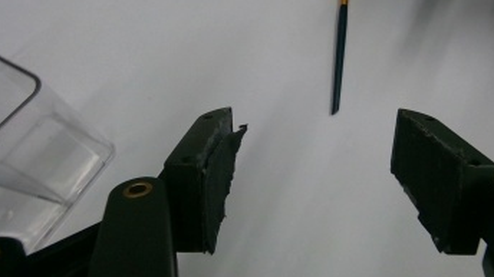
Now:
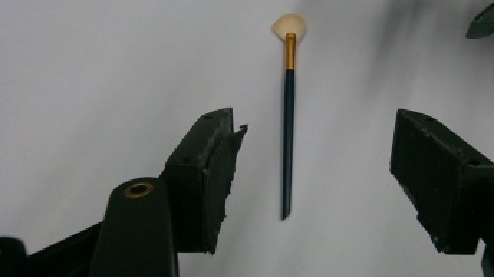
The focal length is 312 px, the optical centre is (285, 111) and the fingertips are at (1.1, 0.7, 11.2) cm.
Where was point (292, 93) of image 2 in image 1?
[344, 26]
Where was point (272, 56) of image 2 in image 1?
[327, 0]
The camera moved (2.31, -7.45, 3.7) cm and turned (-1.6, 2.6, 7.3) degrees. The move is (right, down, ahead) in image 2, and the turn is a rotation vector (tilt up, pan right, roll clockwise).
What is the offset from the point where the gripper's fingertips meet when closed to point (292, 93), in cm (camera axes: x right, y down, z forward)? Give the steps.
Match in image 1: (344, 26)
Lens distortion: small
Corrected for the turn = (344, 26) rotated by (1.6, -2.6, -7.3) degrees = (318, 11)
Parallax in y = 11 − 93 = -82 px
Pixels from centre = 11 − 111 = -100 px
Depth = (focal length × move down − pixels from centre × move ahead) / parallax = (312 × (-7.45) − (-100) × 3.7) / (-82) = (-2324.4 − (-370)) / (-82) = -1954.4 / (-82) = 23.8 cm
Right of the camera = (x − centre x) × depth / focal length = (292 − 285) × 23.8 / 312 = 0.5 cm
Down from the camera = (y − centre y) × depth / focal length = (93 − 111) × 23.8 / 312 = -1.4 cm
From the fingertips = (right, down, depth) − fingertips = (0.5, -1.4, 23.8) − (1.1, 0.7, 11.2) = (-0.6, -2.1, 12.6) cm
Would closing now pinch that exact spot? no
